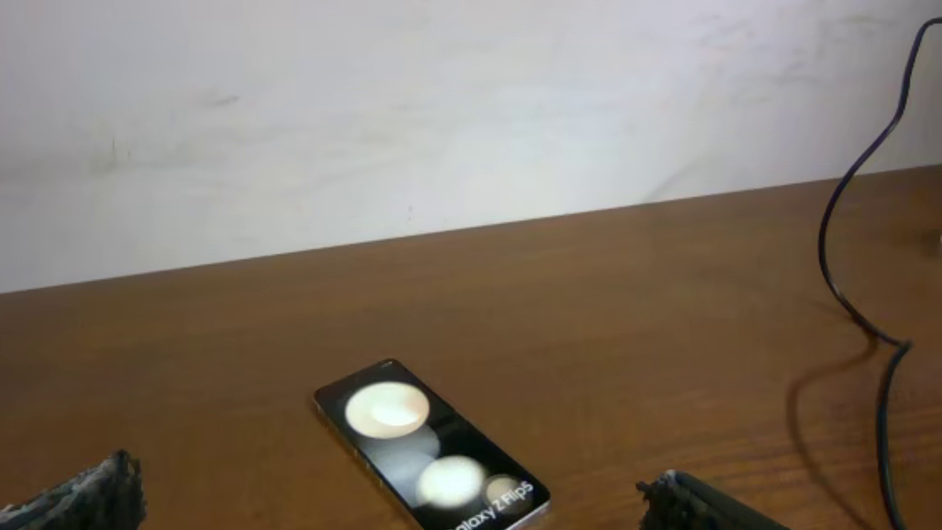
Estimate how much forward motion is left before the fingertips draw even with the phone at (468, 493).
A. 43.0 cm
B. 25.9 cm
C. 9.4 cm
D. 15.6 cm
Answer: D.
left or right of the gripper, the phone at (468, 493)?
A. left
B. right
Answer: B.
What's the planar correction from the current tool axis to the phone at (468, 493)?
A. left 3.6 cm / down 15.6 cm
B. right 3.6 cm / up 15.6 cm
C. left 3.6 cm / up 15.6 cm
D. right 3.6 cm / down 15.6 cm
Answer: D.
